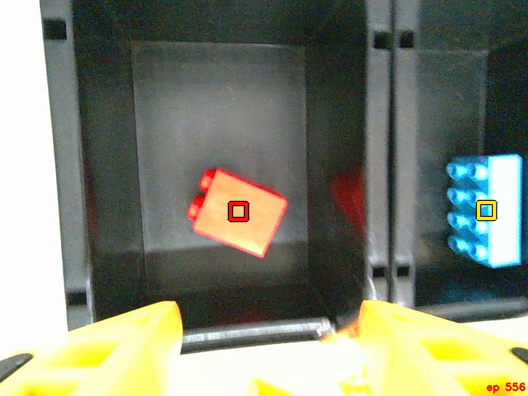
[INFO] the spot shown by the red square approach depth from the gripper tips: 2.9in
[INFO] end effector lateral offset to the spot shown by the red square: Left 0.6in
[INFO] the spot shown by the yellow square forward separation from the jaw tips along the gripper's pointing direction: 3.9in
